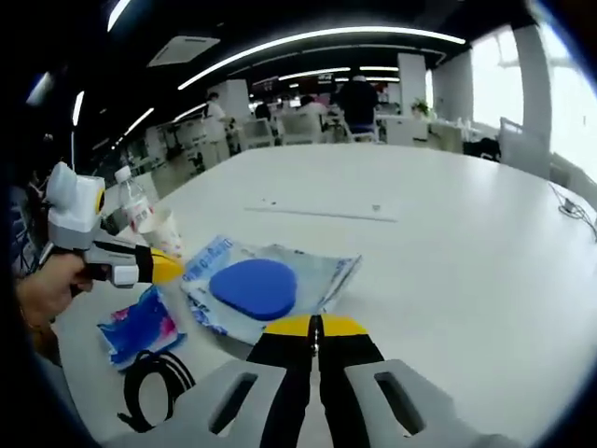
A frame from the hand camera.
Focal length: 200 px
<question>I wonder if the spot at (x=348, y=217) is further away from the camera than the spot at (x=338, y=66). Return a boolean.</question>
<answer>false</answer>
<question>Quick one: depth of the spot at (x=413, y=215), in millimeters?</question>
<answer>approx. 303 mm</answer>
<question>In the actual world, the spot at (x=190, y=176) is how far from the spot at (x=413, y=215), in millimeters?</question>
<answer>approx. 4371 mm</answer>
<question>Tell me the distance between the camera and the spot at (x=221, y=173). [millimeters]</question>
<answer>approx. 677 mm</answer>
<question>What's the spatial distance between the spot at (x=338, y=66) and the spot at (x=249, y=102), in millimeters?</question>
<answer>approx. 2646 mm</answer>
